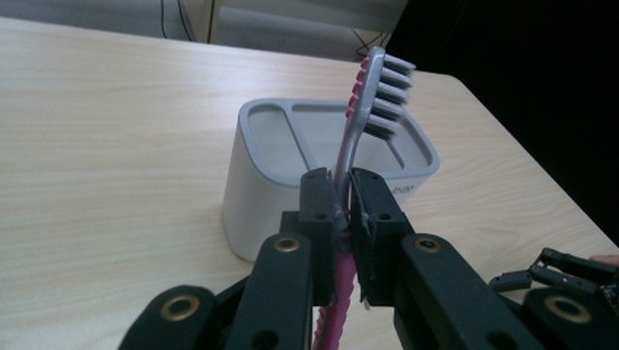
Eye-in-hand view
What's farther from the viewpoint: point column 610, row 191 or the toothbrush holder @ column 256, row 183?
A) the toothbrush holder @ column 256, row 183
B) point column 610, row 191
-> B
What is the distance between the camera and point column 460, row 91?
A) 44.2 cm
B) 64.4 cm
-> B
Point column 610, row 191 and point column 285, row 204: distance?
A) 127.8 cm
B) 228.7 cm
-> A
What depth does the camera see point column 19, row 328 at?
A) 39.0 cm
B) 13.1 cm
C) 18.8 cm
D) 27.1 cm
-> C
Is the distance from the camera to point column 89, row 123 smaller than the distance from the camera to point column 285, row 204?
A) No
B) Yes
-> A
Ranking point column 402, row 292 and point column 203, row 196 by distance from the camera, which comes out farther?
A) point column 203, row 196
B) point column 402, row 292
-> A
